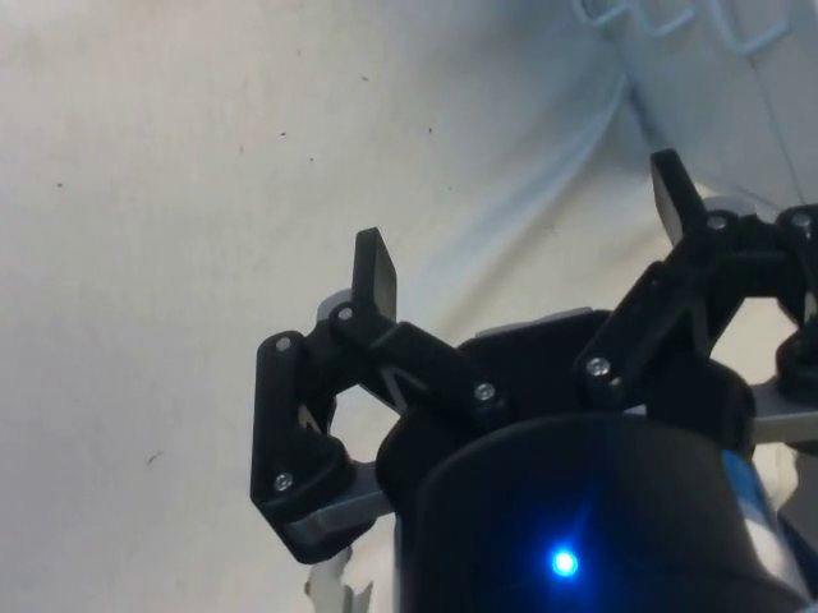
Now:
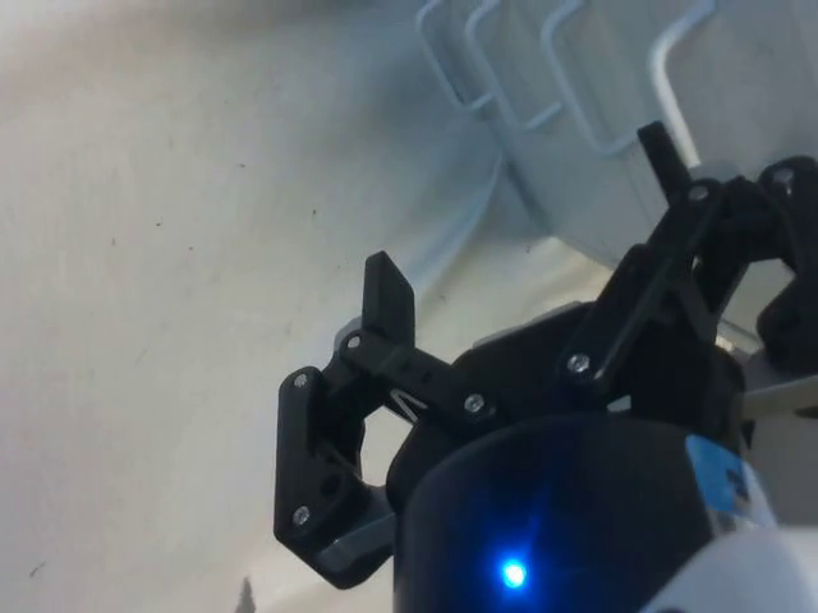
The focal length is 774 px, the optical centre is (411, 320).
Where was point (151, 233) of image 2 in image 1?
[274, 142]
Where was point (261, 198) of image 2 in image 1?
[379, 113]
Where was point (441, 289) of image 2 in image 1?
[550, 218]
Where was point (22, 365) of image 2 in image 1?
[152, 263]
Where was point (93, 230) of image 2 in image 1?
[222, 136]
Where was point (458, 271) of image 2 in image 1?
[568, 199]
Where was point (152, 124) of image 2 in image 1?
[282, 34]
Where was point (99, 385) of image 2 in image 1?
[219, 287]
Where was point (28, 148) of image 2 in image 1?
[168, 53]
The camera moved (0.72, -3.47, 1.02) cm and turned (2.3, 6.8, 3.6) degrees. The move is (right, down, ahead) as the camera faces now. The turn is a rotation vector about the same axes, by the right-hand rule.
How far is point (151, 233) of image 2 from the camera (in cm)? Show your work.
Same point in image 1: (274, 142)
Lens distortion: small
Without the rotation = (274, 142) rotated by (-2.3, -6.8, -3.6) degrees = (168, 182)
Parallax in y = 182 - 233 = -51 px
Pixels from centre = 182 - 320 = -138 px
Depth = (focal length * move down - pixels from centre * move ahead) / parallax = (774 * (-3.47) - (-138) * 1.02) / (-51) = (-2685.78 - (-140.76)) / (-51) = -2545.02 / (-51) = 49.9 cm
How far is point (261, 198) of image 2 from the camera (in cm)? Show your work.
Same point in image 1: (379, 113)
Lens distortion: small
Without the rotation = (379, 113) rotated by (-2.3, -6.8, -3.6) degrees = (275, 149)
Parallax in y = 149 - 198 = -49 px
Pixels from centre = 149 - 320 = -171 px
Depth = (focal length * move down - pixels from centre * move ahead) / parallax = (774 * (-3.47) - (-171) * 1.02) / (-49) = (-2685.78 - (-174.42)) / (-49) = -2511.36 / (-49) = 51.3 cm
